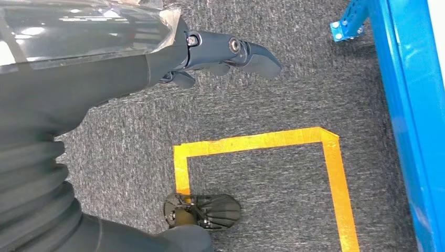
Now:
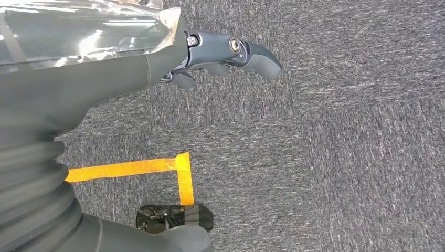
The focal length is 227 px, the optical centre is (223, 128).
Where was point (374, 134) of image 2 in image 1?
hidden
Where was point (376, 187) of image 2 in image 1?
hidden
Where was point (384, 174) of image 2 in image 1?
hidden
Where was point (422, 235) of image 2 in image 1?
out of view
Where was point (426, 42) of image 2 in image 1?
out of view
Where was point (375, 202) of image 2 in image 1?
hidden
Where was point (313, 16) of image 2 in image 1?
out of view
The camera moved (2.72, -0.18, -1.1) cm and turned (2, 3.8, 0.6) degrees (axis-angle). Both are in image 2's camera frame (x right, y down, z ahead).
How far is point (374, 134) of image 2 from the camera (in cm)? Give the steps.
Match in image 1: hidden, so can't triangulate
Depth ≈ 35.0 cm
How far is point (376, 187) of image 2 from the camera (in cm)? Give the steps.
Match in image 1: hidden, so can't triangulate
Depth ≈ 33.9 cm
